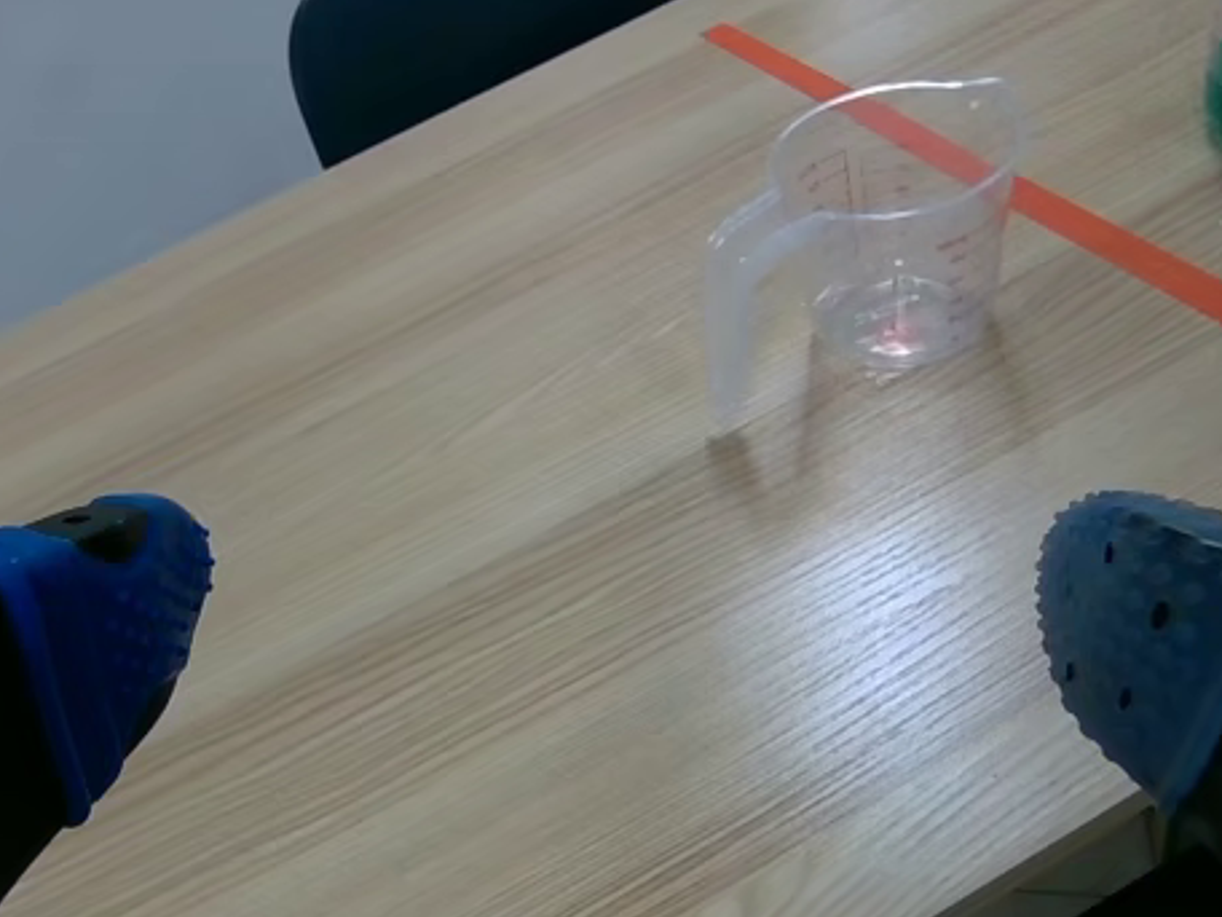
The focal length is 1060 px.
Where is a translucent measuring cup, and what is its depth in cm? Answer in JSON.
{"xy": [899, 140], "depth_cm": 42.2}
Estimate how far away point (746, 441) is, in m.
0.427
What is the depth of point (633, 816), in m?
0.330
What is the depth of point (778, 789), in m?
0.322
